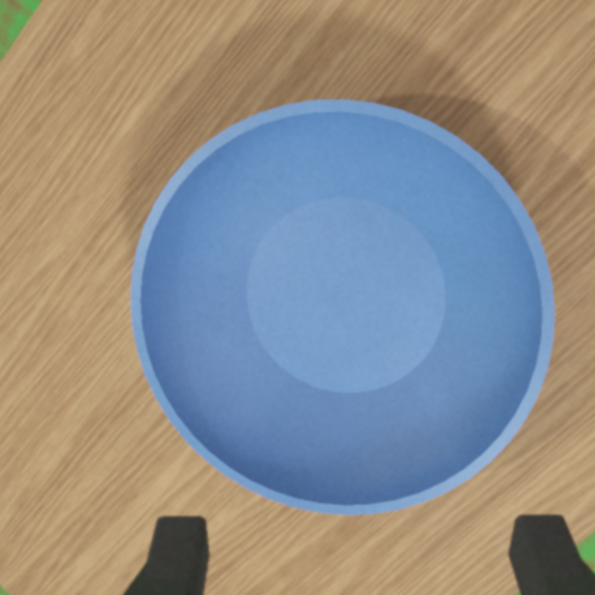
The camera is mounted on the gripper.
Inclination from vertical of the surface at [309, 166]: 50 deg
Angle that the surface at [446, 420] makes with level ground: 44 deg
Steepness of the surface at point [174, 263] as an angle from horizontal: 50 deg
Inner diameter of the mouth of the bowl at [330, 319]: 17 centimetres
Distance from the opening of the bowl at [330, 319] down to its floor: 4 centimetres
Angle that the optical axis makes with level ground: 72 deg
